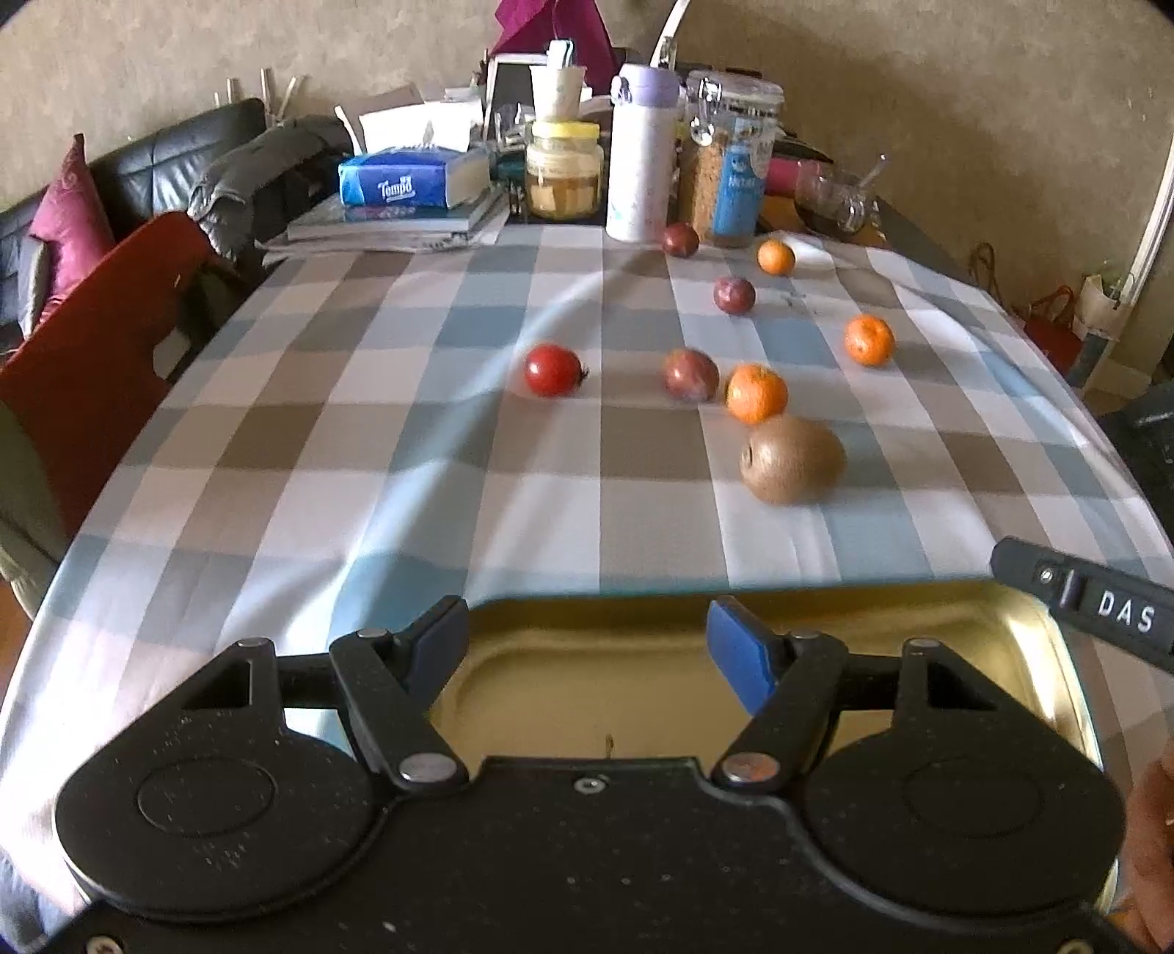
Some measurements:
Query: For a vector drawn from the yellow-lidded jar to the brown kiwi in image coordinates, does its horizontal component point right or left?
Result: Right.
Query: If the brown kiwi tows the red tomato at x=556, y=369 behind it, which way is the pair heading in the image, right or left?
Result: Right.
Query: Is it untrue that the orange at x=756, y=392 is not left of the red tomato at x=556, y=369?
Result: No.
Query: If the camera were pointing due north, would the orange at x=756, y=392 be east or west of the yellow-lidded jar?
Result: East.
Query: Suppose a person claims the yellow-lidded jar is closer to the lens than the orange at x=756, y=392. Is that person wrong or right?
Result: Wrong.
